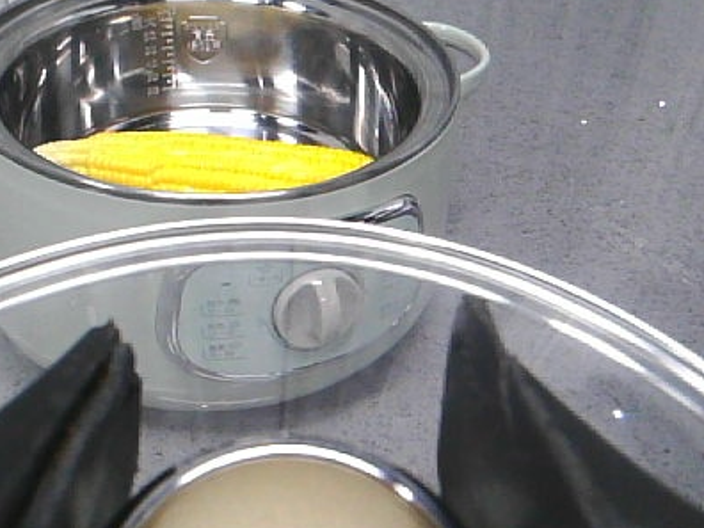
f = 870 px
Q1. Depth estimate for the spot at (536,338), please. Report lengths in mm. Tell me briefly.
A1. 473 mm, roughly.

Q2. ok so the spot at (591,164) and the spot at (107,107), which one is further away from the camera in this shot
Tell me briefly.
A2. The spot at (591,164) is further.

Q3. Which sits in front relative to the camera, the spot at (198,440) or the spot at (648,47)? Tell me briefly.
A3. The spot at (198,440) is in front.

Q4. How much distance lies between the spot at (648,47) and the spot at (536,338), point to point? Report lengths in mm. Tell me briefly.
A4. Roughly 427 mm.

